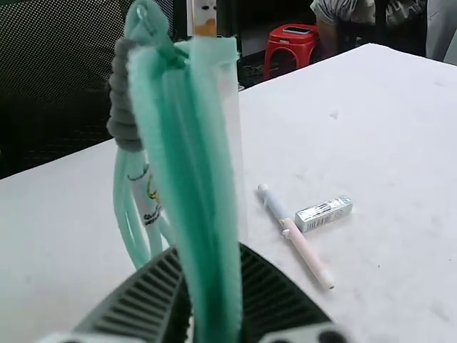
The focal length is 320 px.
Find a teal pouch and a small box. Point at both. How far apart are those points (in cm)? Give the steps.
Teal pouch: pixel (193, 179), depth ≈ 8.8 cm
Small box: pixel (324, 214), depth ≈ 32.2 cm
Gap across the image ≈ 11.2 cm
Depth gap = 32.2 - 8.8 = 23.4 cm
Distance = sqrt(gap across the image^2 + depth gap^2) = sqrt(11.2^2 + 23.4^2) = 25.9 cm
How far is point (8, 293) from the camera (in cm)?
29.6
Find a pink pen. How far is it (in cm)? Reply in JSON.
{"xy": [297, 239], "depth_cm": 30.7}
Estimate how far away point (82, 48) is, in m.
0.661
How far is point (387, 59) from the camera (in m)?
0.640
